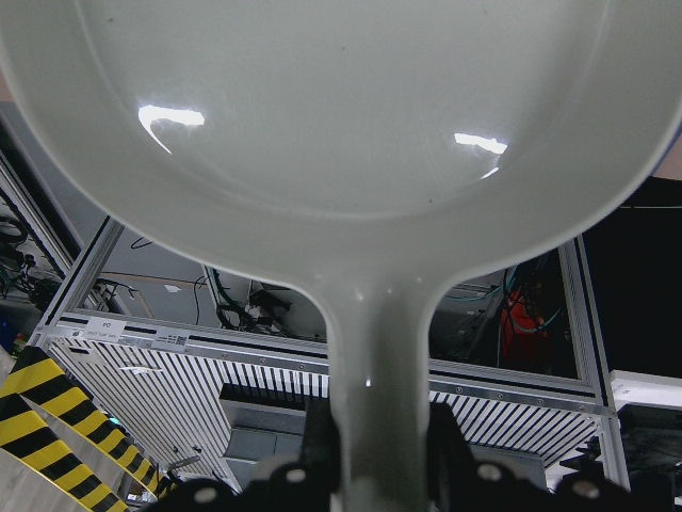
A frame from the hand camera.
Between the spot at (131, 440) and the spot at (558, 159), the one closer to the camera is the spot at (558, 159).
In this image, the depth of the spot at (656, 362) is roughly 39.7 inches.
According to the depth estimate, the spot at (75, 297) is 42.4 inches from the camera.
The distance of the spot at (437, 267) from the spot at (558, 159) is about 2.8 inches.
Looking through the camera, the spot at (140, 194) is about 6.7 inches away.
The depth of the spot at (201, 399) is 46.5 inches.
